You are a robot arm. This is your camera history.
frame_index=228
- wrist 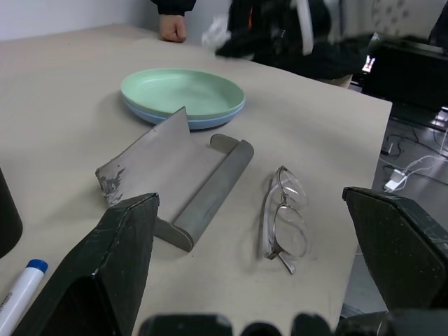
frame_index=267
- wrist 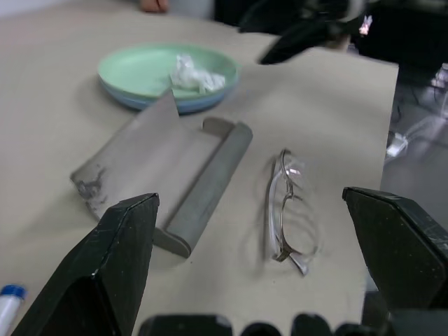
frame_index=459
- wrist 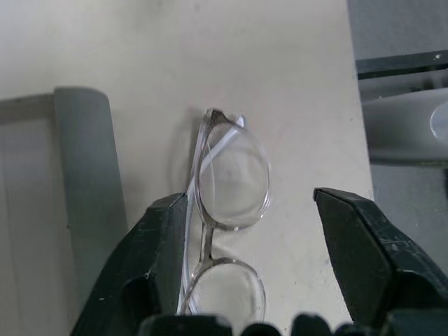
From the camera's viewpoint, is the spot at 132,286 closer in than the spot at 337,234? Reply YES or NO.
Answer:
YES
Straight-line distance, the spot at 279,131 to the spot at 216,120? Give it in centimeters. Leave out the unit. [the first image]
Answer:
9.7
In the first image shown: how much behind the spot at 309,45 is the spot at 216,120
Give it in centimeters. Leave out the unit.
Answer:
7.3
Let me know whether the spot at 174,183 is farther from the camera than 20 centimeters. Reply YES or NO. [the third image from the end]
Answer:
YES
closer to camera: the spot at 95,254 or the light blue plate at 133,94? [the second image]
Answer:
spot at 95,254
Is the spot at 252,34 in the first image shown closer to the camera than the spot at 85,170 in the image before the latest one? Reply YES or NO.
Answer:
NO
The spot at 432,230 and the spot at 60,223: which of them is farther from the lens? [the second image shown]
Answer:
spot at 60,223
